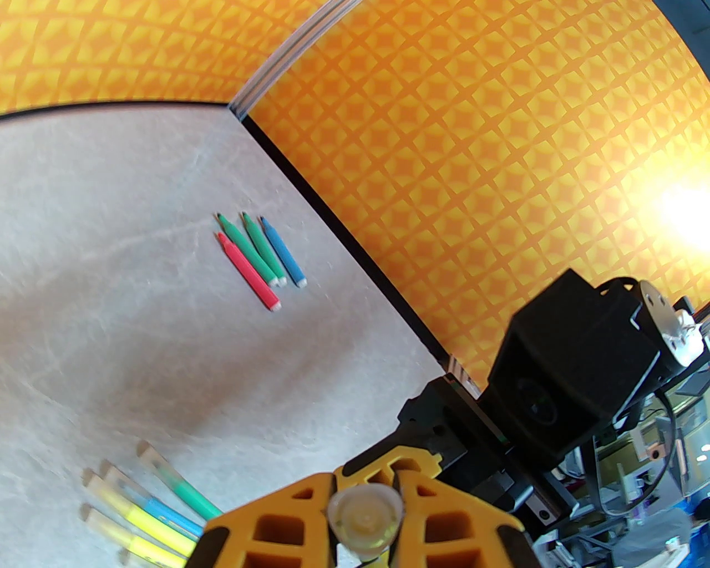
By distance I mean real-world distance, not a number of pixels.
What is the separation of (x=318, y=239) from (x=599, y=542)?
3.326 metres

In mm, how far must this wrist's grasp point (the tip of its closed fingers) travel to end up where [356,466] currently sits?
53

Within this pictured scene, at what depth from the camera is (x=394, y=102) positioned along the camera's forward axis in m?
0.643

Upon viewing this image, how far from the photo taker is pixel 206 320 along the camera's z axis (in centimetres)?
36.3

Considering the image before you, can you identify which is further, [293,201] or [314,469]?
[293,201]

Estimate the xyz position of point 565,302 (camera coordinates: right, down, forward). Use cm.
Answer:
(6.1, 0.1, 9.4)

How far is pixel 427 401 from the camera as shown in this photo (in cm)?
16.9

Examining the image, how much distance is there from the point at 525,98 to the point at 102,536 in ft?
2.719

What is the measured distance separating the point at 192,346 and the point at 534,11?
0.795 meters

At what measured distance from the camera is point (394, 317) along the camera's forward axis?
2.248 ft

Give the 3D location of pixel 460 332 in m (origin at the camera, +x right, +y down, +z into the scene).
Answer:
(0.227, 0.072, 0.774)

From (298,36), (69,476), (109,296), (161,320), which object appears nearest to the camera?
(69,476)

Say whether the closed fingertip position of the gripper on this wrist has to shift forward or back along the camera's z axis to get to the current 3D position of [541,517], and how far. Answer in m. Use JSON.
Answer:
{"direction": "forward", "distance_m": 0.039}

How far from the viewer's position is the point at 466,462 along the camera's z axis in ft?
0.484

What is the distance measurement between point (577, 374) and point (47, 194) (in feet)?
1.425

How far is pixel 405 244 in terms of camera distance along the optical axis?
74.4 centimetres

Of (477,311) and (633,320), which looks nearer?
(633,320)

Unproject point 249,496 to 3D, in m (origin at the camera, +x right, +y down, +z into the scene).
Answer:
(-0.092, 0.175, 0.285)

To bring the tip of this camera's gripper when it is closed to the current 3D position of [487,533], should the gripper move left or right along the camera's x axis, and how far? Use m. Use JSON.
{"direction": "right", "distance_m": 0.031}

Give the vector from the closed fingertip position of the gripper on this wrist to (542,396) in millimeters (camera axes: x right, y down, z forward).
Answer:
(60, -17, 4)

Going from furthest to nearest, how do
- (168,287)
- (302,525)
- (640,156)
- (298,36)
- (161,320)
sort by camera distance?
(298,36)
(640,156)
(168,287)
(161,320)
(302,525)

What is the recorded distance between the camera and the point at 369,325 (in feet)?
1.963

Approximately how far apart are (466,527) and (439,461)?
7.9cm

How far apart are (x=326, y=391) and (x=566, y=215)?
1.782ft

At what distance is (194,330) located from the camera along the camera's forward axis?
345 millimetres

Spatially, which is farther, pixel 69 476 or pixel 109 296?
pixel 109 296

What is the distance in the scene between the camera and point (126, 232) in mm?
334
